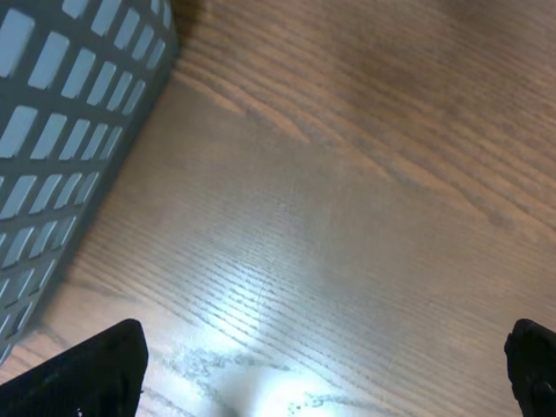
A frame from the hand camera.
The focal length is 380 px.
How much do I need to move up or down, in my own frame, to center the gripper on the grey slatted basket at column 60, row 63 in cm?

up 5.7 centimeters

Identify whether the grey slatted basket is left or right of the gripper in the image.

left

Teleop check — nudging the hand 9 centimeters forward, would it still be short of the grey slatted basket? Return a boolean.

true

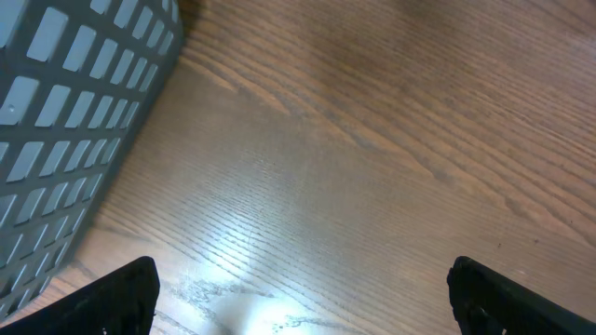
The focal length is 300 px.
How much do I need to move up or down, in my own frame, to center the gripper on the grey slatted basket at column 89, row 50 in cm?

up 5.7 centimeters

Identify whether the grey slatted basket is left or right of the gripper in the image.

left

Teleop check — nudging the hand 5 centimeters forward, would it still be short of the grey slatted basket? Return a boolean.

true

